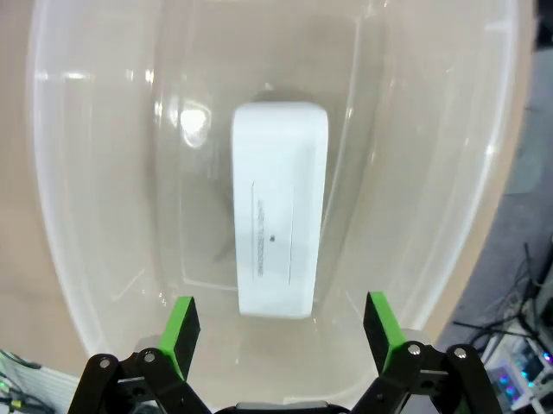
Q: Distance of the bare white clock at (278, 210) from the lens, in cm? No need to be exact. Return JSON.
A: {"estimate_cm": 17}
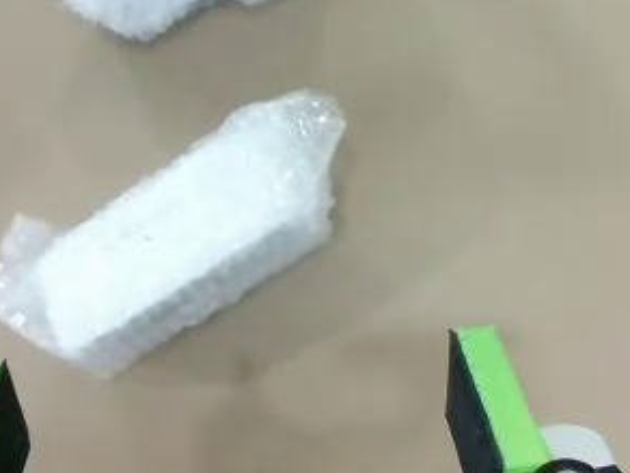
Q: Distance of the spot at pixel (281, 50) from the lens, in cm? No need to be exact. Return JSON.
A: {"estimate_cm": 43}
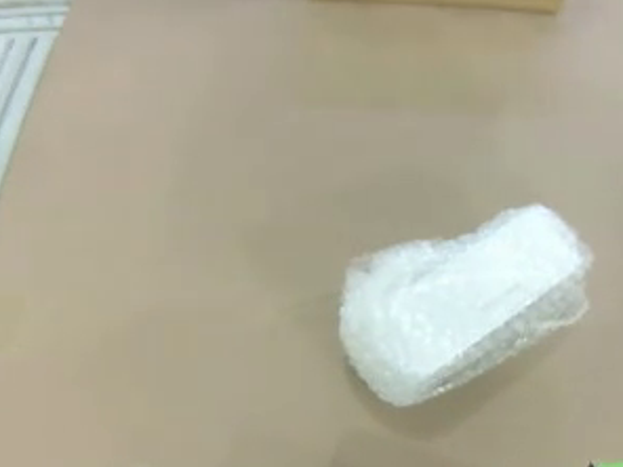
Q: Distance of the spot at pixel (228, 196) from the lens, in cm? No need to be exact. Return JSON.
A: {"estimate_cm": 57}
